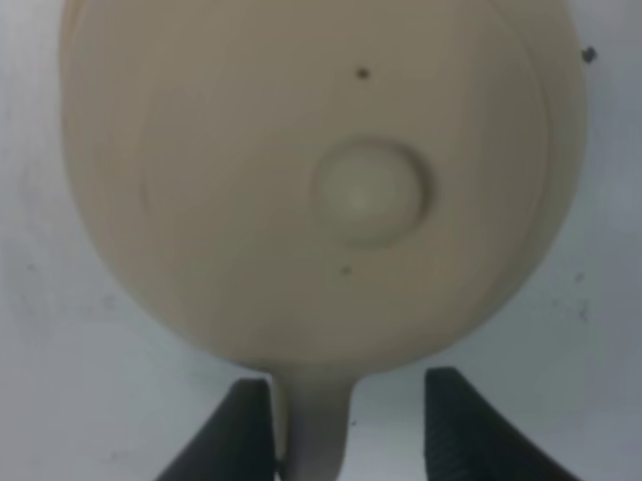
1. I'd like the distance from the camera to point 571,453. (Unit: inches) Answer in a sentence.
Looking through the camera, point 571,453 is about 8.0 in away.
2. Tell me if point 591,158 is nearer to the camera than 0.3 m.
Yes.
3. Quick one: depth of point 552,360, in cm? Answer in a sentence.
In this image, the depth of point 552,360 is roughly 18.7 cm.
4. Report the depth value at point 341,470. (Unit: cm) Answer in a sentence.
From where the picture was taken, point 341,470 is about 19.5 cm away.
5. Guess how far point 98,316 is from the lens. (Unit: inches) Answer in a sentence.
Point 98,316 has a depth from the camera of 6.5 in.
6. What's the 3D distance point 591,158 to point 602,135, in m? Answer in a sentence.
As the crow flies, point 591,158 to point 602,135 is 0.006 m.
